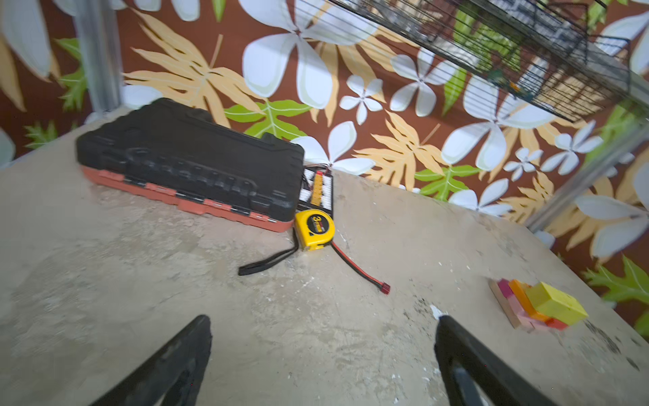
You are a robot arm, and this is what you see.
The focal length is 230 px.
If a scanner read the photo column by column starting from the left, which would it reach first: the tape measure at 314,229 or the orange block at 517,285?
The tape measure
Suppose something hits the orange block at 517,285 on the side next to the tape measure. Does the orange block at 517,285 move left or right in the image?
Right
